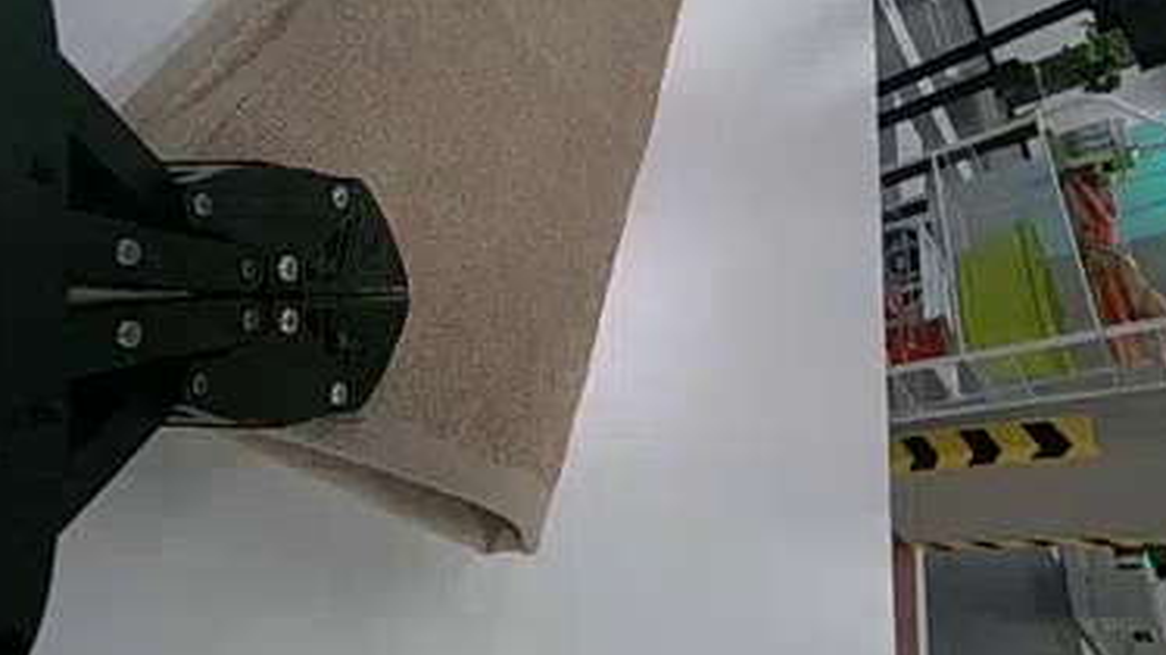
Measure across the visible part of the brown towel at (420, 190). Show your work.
Actual span ≈ 17.7 cm
Opposite edges: (130, 115), (616, 242)
Apparent span = √((616 - 130)² + (242 - 115)²) = 502 px
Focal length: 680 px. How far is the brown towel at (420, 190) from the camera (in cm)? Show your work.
Distance = focal length · actual span / apparent span = 680 · 17.7 / 502 = 24.0 cm
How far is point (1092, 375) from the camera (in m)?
1.60
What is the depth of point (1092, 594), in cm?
545.8
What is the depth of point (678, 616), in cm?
29.6
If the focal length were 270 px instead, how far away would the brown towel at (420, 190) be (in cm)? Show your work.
Distance = focal length · actual span / apparent span = 270 · 17.7 / 502 = 9.5 cm
